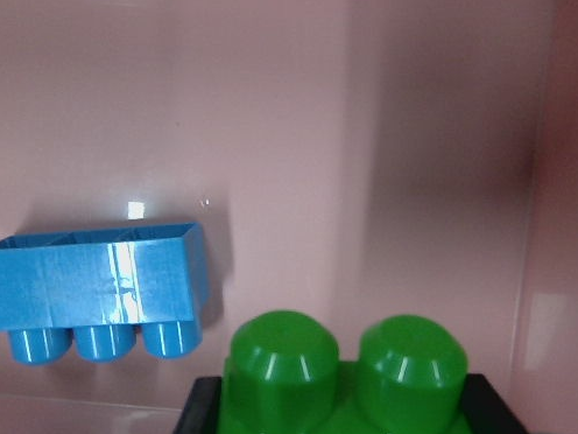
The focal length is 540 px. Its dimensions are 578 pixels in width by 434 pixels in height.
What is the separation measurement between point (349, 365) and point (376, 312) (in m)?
0.119

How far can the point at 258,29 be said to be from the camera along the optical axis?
24.9 centimetres

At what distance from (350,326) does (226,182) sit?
0.305 feet

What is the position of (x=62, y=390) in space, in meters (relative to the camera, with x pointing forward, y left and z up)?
(0.284, 0.117, -0.090)

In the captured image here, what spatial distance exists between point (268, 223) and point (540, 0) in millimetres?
160

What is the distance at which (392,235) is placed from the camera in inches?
10.27

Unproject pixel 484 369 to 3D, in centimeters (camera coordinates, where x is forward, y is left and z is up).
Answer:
(27.0, -9.7, -7.6)

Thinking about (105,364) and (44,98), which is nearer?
(44,98)

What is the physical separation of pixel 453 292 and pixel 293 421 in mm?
159

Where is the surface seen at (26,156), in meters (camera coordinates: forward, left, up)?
(0.264, 0.127, 0.029)

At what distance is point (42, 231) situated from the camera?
270mm

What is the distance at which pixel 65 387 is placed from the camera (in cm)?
28.4

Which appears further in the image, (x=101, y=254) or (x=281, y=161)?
(x=281, y=161)

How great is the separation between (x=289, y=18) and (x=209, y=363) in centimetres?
17.2

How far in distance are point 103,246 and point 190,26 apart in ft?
0.353

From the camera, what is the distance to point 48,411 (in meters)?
0.276

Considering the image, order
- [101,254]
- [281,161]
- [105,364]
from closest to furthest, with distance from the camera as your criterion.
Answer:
[101,254] < [281,161] < [105,364]

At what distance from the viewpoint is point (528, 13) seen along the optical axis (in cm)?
24.1

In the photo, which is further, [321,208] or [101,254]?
[321,208]

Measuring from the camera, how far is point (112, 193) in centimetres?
26.4

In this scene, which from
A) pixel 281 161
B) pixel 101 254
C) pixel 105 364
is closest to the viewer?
pixel 101 254

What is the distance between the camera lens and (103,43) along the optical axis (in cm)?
25.3

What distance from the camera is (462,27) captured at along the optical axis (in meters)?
0.244
